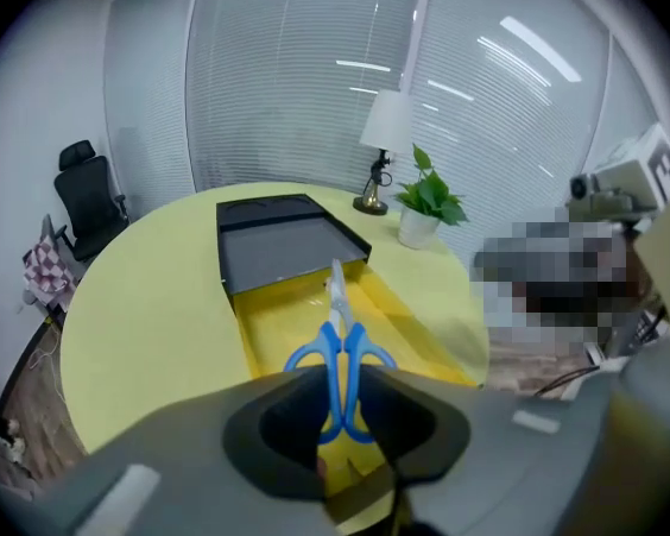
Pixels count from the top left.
How far is the spot at pixel (421, 275) away from the spot at pixel (269, 171) in m? 0.839 meters
What's the extra depth of the spot at pixel (220, 168) beyond the spot at pixel (342, 229) in m? 0.507 meters
Give a pixel on the yellow box, and its distance along the optical axis in m. (272, 326), 0.215 meters
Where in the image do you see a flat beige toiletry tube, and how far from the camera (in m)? flat beige toiletry tube not found
